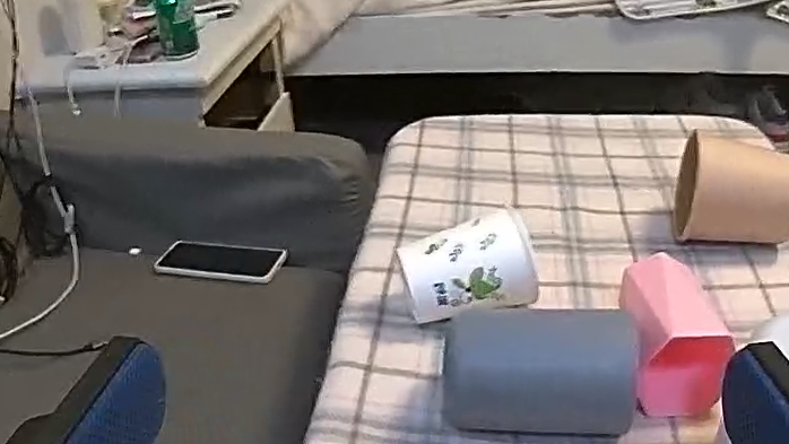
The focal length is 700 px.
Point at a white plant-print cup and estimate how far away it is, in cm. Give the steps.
Location: (469, 268)
Edges: (404, 288), (534, 252)
Span in the image = √((534 - 404)² + (288 - 252)²) = 135 px
Actual span ≈ 8.6 cm
Depth = focal length · actual span / span in the image = 700 · 8.6 / 135 = 44.6 cm
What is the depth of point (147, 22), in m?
1.23
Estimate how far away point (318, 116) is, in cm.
174.5
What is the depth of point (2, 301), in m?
0.78
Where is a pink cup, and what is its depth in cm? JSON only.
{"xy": [675, 331], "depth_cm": 35.6}
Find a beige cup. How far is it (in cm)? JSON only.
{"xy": [739, 189], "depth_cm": 48.7}
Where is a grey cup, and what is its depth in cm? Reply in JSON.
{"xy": [543, 371], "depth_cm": 34.5}
